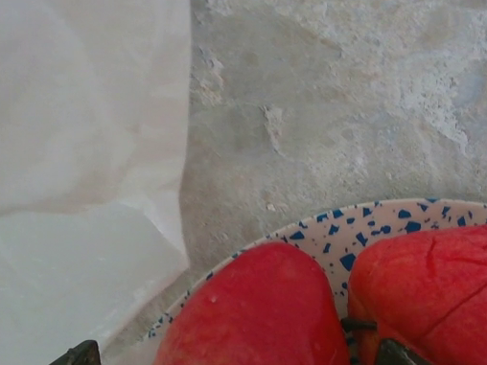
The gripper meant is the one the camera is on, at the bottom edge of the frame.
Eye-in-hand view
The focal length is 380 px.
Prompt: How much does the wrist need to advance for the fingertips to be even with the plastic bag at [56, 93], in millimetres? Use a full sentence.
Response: Ignoring sideways offset, the plastic bag at [56, 93] is ahead of the fingertips along the tool axis by 115mm.

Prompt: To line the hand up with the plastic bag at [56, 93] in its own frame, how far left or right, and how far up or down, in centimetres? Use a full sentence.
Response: In the gripper frame, pointing the fingers straight at the plastic bag at [56, 93] calls for a shift of 8.6cm left and 5.1cm up.

